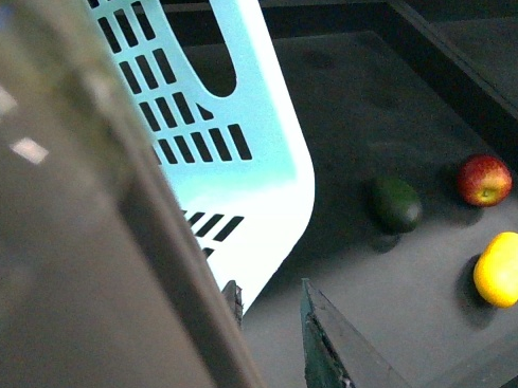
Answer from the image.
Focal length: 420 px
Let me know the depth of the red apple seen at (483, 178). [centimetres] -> 62.0 centimetres.
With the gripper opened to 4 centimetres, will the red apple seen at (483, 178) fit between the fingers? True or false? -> False.
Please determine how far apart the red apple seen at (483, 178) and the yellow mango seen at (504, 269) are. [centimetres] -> 14.7 centimetres.
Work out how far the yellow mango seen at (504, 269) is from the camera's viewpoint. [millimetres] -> 540 millimetres.
